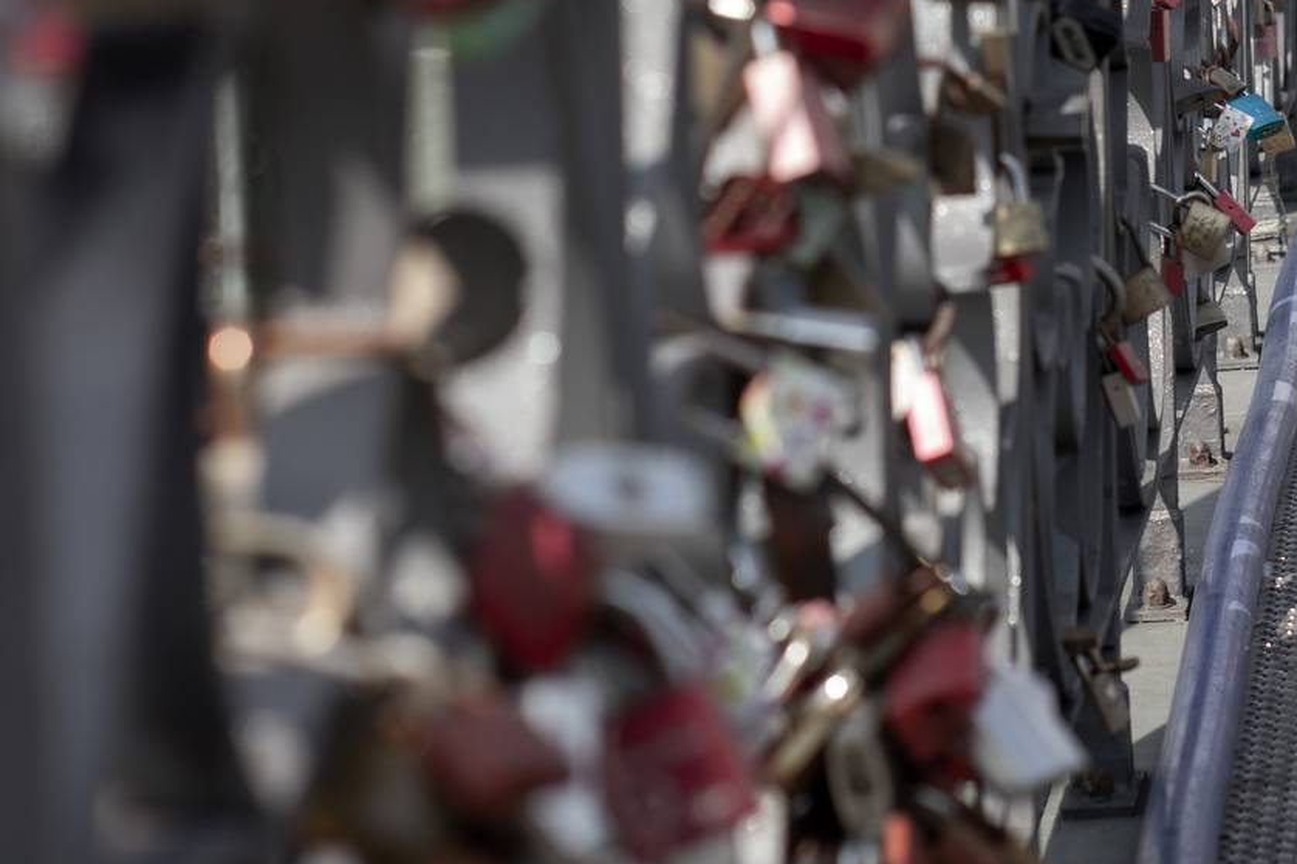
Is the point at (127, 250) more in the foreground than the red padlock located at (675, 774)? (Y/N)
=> Y
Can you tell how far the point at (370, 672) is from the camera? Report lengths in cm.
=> Looks like 97.5 centimetres.
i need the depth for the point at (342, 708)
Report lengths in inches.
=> I'd say 38.1 inches.
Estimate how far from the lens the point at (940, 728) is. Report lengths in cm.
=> The point at (940, 728) sits about 136.4 centimetres away.
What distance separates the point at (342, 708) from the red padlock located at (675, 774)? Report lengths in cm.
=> Close to 14.5 centimetres.
